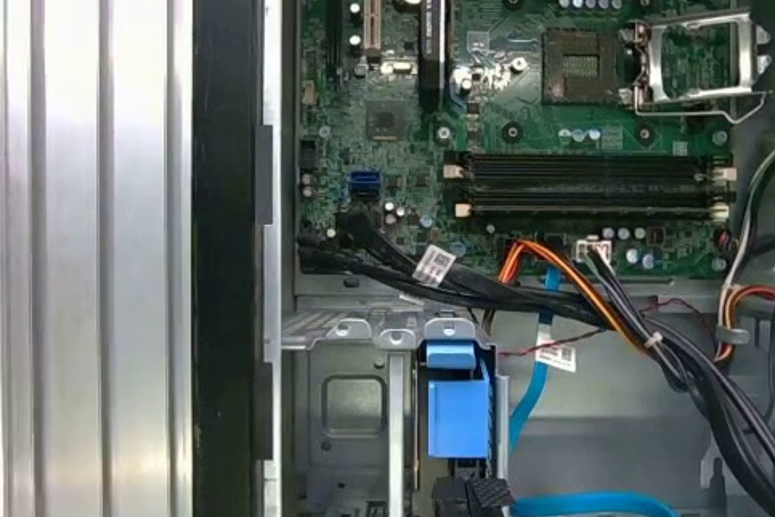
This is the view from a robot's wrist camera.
What's the minimum gripper opening that fits around the square chip at pixel [581, 60]? -> About 4.2 cm.
Report the depth value at the square chip at pixel [581, 60]. -> About 35.8 cm.
Tell me how far it is between the circuit board at pixel [467, 113] and the square chip at pixel [581, 60]. -> About 7.1 cm.
